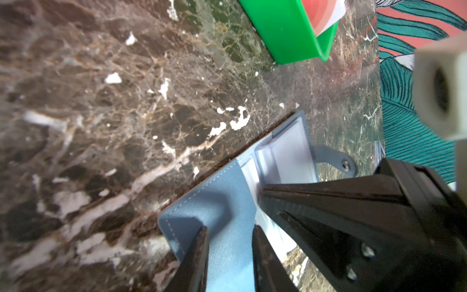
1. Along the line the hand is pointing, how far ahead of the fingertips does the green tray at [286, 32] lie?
7.7 cm
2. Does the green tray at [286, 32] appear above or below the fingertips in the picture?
Above
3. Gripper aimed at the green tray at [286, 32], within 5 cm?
Nope
